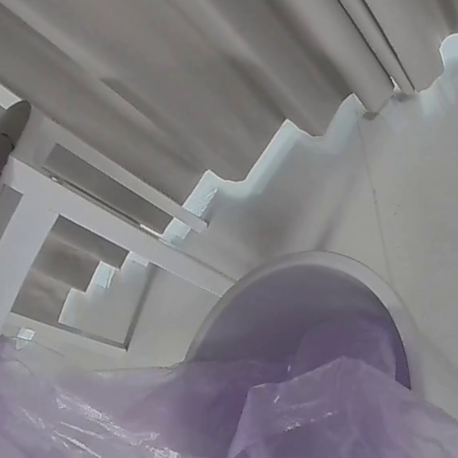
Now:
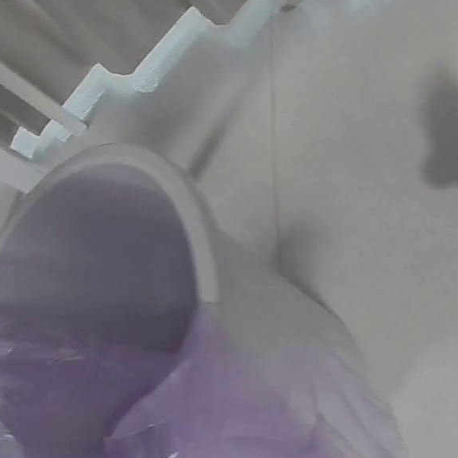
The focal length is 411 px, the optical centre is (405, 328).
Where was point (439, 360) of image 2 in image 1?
out of view
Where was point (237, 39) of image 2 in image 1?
[331, 146]
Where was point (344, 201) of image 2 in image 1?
[446, 274]
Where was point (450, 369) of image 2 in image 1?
out of view
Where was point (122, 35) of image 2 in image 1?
[233, 149]
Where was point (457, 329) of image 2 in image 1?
out of view
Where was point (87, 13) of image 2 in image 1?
[203, 131]
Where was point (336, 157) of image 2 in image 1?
[435, 239]
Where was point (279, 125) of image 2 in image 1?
[382, 217]
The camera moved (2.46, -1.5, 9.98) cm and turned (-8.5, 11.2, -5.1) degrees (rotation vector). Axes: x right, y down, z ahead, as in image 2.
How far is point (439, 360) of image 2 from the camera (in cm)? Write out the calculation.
Same point in image 1: out of view, so can't triangulate
Estimated depth ≈ 35.5 cm
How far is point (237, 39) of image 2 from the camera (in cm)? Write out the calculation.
Same point in image 1: (331, 146)
Lens distortion: too large to triangulate
Estimated depth ≈ 51.7 cm
